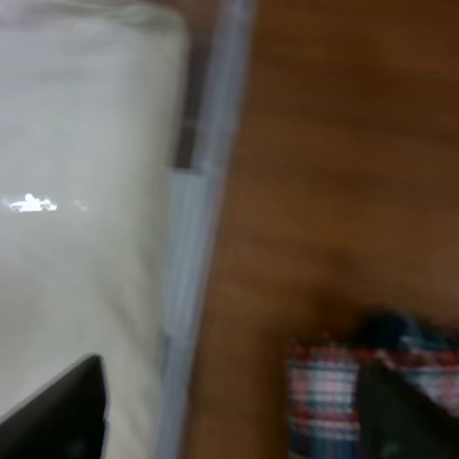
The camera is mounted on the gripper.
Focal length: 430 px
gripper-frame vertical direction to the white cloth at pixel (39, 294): down
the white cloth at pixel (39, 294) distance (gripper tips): 24 cm
